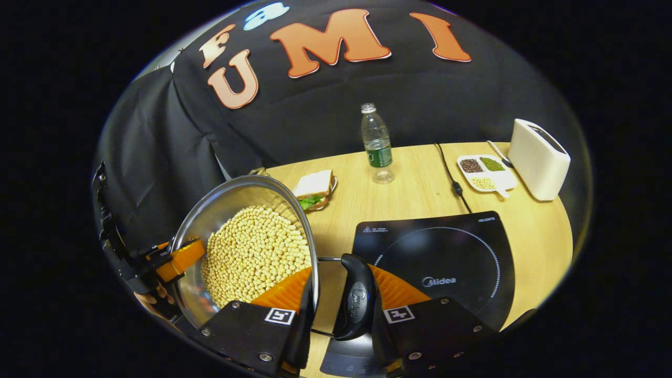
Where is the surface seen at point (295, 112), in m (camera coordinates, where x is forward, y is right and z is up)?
(0.539, -0.153, 0.337)

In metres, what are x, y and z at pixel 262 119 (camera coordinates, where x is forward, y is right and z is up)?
(0.576, -0.308, 0.338)

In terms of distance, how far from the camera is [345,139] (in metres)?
0.610

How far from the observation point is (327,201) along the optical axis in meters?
0.445

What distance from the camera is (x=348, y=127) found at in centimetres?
56.9

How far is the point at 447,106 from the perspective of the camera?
16.17 inches

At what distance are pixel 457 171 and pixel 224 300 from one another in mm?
572

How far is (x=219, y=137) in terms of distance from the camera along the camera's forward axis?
2.054ft

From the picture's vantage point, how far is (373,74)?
0.392 meters

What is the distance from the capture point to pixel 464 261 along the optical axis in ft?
0.555

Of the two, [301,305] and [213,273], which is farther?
[213,273]

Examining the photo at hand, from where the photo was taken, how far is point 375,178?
1.421 feet

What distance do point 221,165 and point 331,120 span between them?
1.990 feet

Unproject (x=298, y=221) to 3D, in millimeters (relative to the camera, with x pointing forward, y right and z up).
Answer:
(184, -44, -37)

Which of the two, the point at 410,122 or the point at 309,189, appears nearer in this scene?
the point at 309,189

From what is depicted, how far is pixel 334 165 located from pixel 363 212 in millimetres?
275

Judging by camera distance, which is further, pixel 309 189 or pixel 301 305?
pixel 309 189

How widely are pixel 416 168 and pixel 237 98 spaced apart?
0.721m

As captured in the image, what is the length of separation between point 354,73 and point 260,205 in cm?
50.8

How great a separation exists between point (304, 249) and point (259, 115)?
2.101 feet

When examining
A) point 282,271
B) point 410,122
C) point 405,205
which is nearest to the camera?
point 282,271

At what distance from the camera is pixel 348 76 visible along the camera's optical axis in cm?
41.1

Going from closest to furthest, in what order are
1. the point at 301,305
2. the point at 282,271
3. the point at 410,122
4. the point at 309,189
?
the point at 301,305, the point at 282,271, the point at 309,189, the point at 410,122
